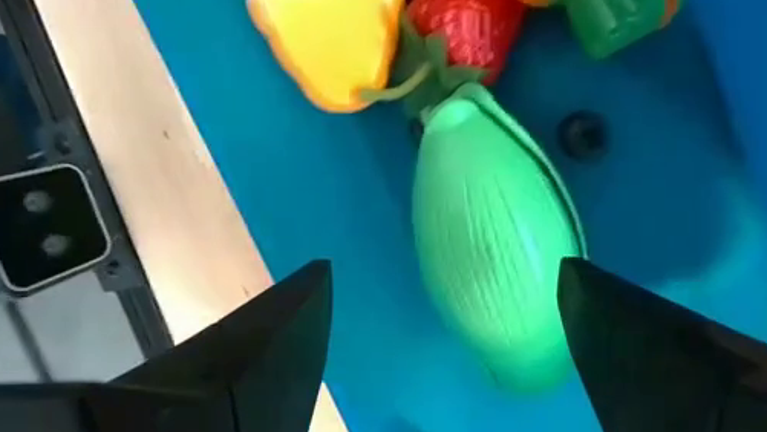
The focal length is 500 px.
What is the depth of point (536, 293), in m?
0.134
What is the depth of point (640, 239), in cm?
16.3
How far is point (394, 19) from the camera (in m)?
0.140
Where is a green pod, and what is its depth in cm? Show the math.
Position in the image: (495, 221)
Endpoints: (431, 110), (563, 374)
Span in the image = sqrt((563 - 431)^2 + (374 - 110)^2) = 295 px
Physical span: about 8.2 cm
Depth = focal length * physical span / span in the image = 500 * 8.2 / 295 = 13.9 cm
